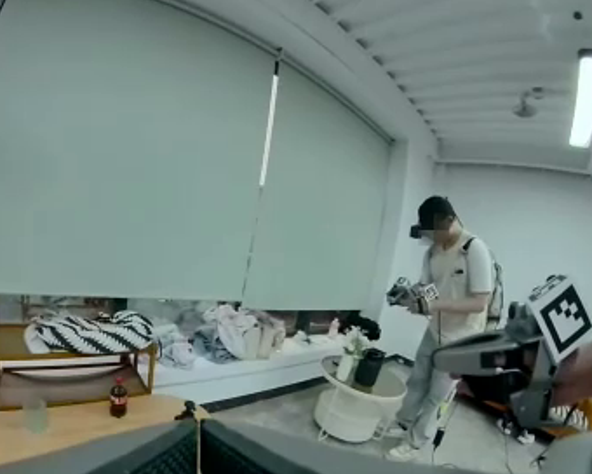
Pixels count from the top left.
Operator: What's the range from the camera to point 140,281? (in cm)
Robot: 123.5 centimetres.
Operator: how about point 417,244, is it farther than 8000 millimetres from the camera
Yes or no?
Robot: No.
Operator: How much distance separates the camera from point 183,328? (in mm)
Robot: 1634 millimetres.
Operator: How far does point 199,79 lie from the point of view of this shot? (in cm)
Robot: 144.0 centimetres.
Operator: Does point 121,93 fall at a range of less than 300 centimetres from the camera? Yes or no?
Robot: Yes.
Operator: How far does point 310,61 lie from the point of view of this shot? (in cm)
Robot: 201.2 centimetres.
